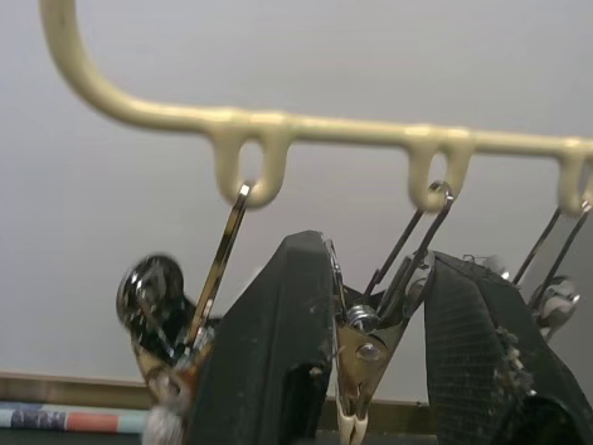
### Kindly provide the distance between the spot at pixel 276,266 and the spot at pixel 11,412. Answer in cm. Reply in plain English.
As the crow flies, the spot at pixel 276,266 to the spot at pixel 11,412 is 106.5 cm.

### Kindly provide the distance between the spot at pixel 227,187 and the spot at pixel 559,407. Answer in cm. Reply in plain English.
As the crow flies, the spot at pixel 227,187 to the spot at pixel 559,407 is 8.9 cm.

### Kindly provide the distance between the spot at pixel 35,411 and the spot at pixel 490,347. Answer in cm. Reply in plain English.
As the crow flies, the spot at pixel 35,411 to the spot at pixel 490,347 is 107.3 cm.

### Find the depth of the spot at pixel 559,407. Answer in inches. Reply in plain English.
In this image, the depth of the spot at pixel 559,407 is roughly 2.4 in.

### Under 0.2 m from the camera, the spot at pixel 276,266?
Yes.

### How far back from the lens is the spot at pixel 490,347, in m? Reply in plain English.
The z-distance from the camera to the spot at pixel 490,347 is 0.068 m.

